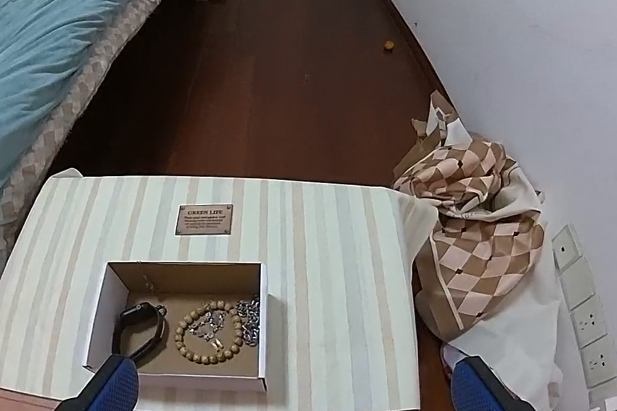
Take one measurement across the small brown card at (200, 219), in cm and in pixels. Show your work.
Actual size ≈ 7.4 cm
Edge pixels: (177, 220), (231, 219)
Size in the image = √((231 − 177)² + (220 − 219)²) = 54 px
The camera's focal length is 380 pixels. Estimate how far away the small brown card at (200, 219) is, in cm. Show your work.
Distance from the camera = focal length × actual size / size in the image = 380 × 7.4 / 54 = 52.1 cm
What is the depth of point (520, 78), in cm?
79.9
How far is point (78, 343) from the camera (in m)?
0.402
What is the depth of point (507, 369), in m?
0.627
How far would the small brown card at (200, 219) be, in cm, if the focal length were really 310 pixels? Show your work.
Distance from the camera = focal length × actual size / size in the image = 310 × 7.4 / 54 = 42.5 cm
